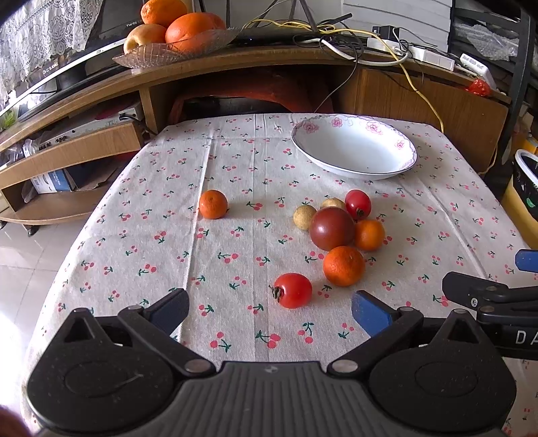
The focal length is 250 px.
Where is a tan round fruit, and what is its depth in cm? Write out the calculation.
Position in the image: (303, 214)
Endpoints: (298, 227), (308, 204)
Size in pixels = √((308 − 298)² + (227 − 204)²) = 25 px
Physical size ≈ 2.5 cm
Depth = focal length × physical size / size in pixels = 250 × 2.5 / 25 = 25.0 cm
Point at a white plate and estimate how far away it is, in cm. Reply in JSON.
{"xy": [350, 146], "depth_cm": 35.6}
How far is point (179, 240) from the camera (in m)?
0.24
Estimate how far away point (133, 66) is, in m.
0.31
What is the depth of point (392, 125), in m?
0.41
